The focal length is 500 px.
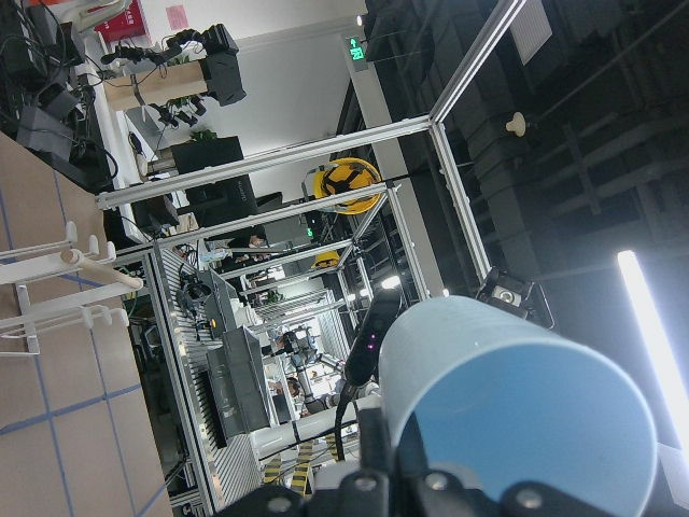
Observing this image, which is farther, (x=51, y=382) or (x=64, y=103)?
(x=64, y=103)

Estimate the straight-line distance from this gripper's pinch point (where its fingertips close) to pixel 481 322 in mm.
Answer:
49

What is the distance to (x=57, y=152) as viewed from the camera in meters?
1.068

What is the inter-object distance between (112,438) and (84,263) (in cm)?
54.4

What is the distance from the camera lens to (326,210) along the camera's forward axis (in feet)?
6.496

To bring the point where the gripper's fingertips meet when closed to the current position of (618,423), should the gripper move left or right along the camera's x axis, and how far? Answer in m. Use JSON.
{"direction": "right", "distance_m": 0.073}

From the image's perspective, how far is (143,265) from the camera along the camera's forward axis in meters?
1.801

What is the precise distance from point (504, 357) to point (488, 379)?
1.4 cm

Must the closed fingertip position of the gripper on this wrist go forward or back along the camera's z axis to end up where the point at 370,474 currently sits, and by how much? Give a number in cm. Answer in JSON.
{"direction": "back", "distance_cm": 4.5}

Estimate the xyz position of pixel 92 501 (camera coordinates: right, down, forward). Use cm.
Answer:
(-41.6, 39.2, 80.9)

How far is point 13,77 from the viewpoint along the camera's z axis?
0.979m

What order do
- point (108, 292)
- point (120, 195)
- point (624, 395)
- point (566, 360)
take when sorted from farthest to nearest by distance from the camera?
point (120, 195), point (108, 292), point (566, 360), point (624, 395)

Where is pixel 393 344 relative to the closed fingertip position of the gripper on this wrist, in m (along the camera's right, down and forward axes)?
(0.006, -0.024, 0.042)

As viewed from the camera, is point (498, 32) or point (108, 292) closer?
point (108, 292)

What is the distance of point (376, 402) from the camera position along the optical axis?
17.2 cm

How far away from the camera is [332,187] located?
2002 millimetres

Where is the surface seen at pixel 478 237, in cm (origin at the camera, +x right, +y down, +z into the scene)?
(34.5, -6.1, 131.3)

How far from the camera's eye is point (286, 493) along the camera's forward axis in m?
0.108

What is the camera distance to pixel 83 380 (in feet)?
2.971

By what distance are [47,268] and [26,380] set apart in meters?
0.273

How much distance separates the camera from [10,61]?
38.20 inches

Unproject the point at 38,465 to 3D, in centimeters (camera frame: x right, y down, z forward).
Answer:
(-42.7, 28.4, 68.6)

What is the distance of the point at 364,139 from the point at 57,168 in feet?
2.355

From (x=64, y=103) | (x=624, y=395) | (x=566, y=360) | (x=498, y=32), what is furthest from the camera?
(x=64, y=103)

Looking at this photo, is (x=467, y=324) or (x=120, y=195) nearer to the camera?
(x=467, y=324)

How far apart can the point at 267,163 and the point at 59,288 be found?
57.3cm

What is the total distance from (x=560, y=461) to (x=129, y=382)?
113.8cm
